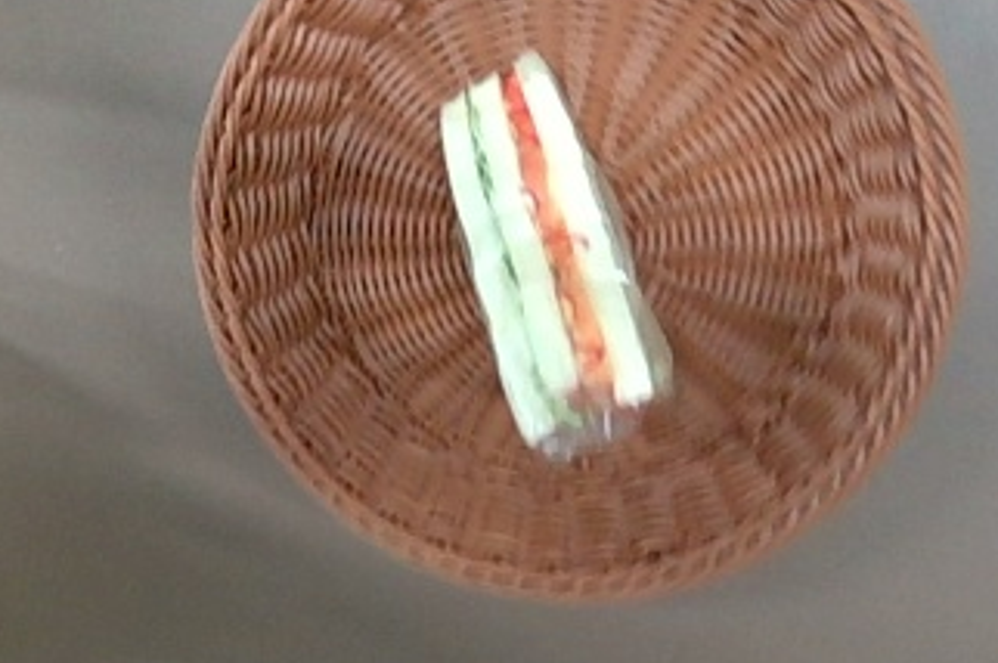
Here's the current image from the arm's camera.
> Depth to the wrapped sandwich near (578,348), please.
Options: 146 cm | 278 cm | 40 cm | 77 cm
40 cm
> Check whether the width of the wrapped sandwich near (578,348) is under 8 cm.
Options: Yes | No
Yes
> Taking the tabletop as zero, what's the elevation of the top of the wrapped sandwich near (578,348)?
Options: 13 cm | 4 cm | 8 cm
13 cm
